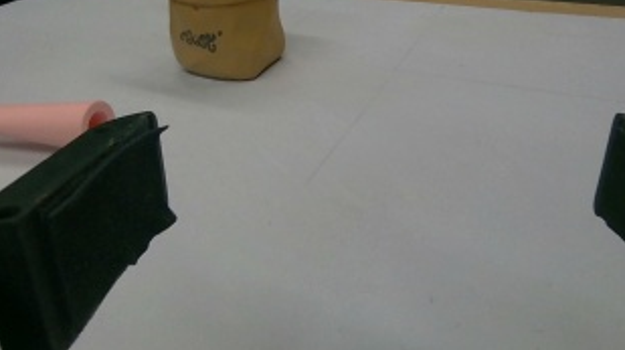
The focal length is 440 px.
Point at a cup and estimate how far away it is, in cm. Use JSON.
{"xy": [221, 15], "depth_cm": 29.4}
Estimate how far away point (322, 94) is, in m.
0.299
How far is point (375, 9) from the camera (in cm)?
43.7
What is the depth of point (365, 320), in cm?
15.8
